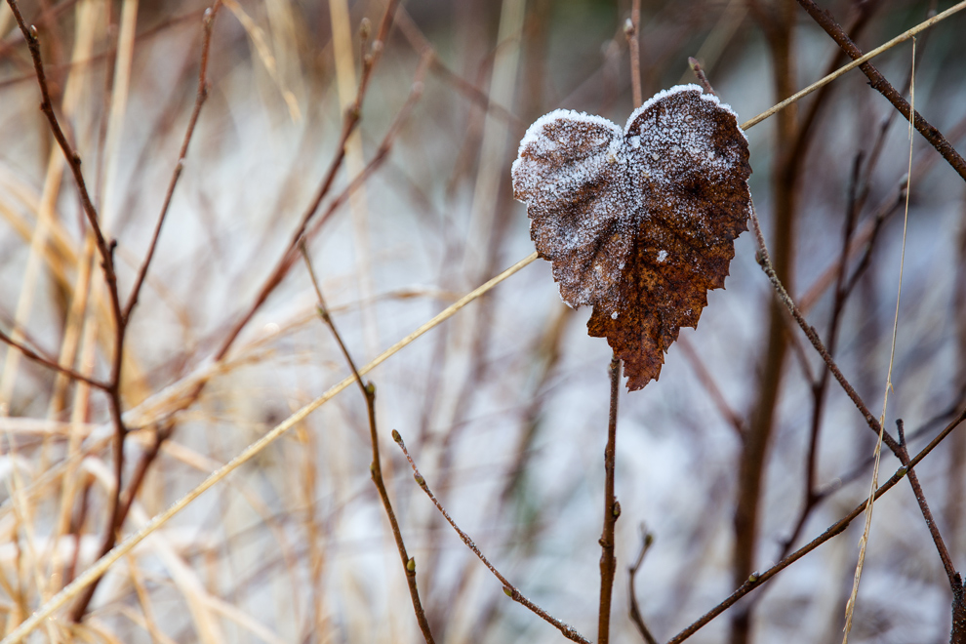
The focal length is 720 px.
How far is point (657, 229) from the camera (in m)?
0.11
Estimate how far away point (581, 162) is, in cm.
10.6
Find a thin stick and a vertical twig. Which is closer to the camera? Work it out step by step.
Thin stick: at (181, 155), depth ≈ 14.3 cm
Vertical twig: at (927, 512), depth ≈ 11.0 cm
Compare the depths: 11.0 < 14.3
Answer: vertical twig
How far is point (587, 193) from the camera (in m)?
0.11
